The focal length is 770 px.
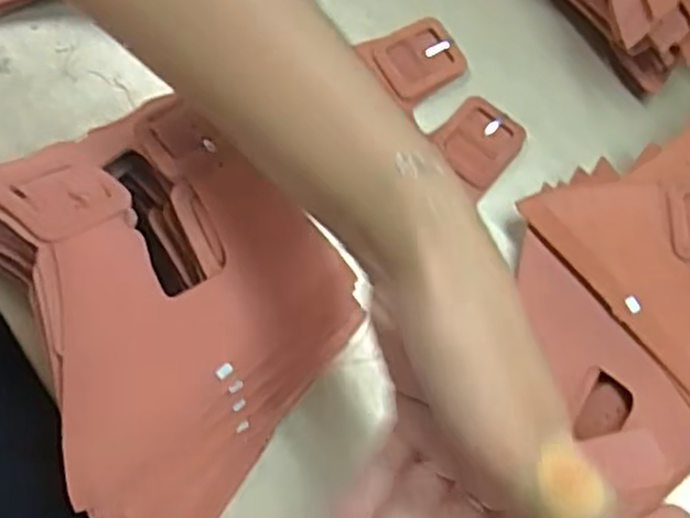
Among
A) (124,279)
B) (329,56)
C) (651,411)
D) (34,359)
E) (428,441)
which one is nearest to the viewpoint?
(329,56)

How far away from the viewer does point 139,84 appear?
49.9 cm

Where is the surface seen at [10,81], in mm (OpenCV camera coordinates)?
(-214, -115, 496)

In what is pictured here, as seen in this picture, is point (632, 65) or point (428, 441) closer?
point (428, 441)

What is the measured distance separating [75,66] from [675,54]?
1.238ft

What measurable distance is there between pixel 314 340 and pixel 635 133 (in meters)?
0.249

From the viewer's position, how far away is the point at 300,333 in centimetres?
38.8

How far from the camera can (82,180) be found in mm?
351

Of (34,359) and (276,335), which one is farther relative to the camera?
(34,359)

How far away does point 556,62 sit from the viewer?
49.9 centimetres

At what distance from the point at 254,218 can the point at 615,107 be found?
266 mm

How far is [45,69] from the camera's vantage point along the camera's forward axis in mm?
498

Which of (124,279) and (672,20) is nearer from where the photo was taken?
(124,279)

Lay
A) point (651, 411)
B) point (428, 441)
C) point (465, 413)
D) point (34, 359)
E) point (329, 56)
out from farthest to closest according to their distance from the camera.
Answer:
point (34, 359)
point (651, 411)
point (428, 441)
point (329, 56)
point (465, 413)

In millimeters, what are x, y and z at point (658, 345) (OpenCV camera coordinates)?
(172, 47, 418)

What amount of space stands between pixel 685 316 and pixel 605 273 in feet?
0.156

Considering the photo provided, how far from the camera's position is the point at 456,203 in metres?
0.233

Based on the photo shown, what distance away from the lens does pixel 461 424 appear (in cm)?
22.1

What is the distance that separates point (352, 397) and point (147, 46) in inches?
9.86

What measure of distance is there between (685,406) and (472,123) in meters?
0.207

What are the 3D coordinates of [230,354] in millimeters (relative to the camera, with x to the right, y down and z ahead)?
(-54, 45, 371)

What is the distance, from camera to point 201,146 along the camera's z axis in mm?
353

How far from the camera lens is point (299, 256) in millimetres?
365
